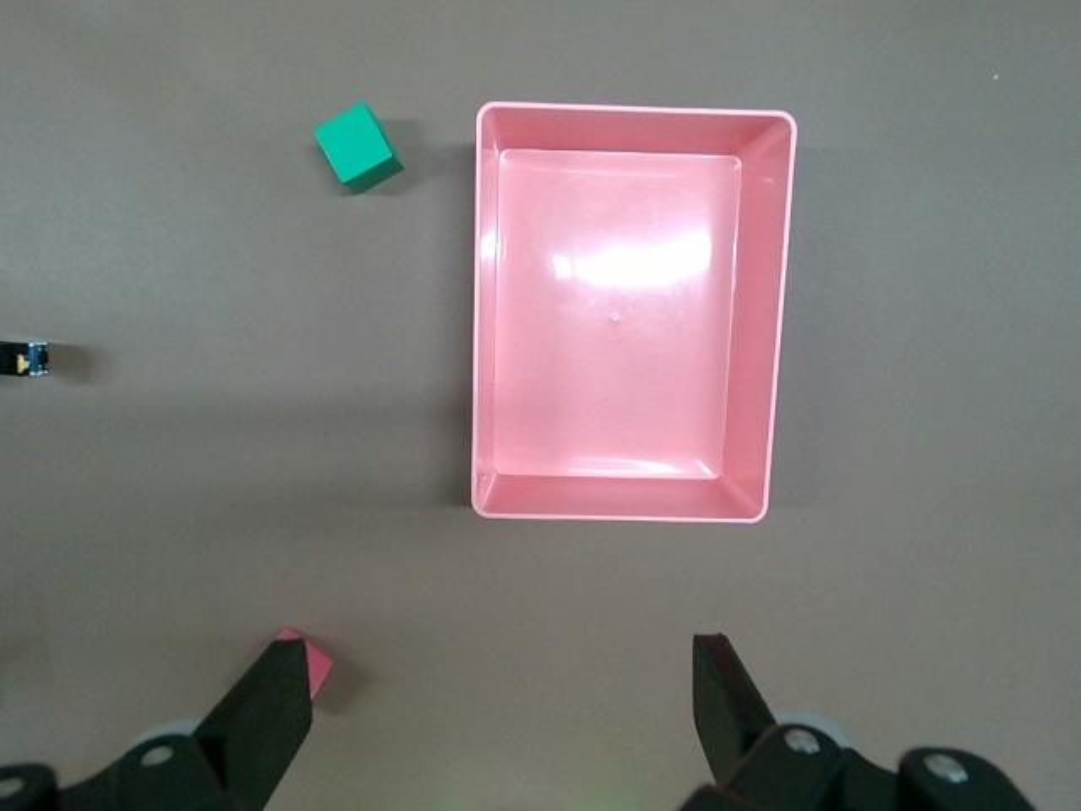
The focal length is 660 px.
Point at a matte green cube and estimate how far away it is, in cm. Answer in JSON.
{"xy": [358, 151], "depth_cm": 53.2}
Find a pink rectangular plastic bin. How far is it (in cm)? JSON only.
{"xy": [632, 223], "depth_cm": 59.4}
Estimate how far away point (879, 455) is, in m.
0.627
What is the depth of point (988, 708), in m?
0.669
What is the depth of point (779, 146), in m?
0.510
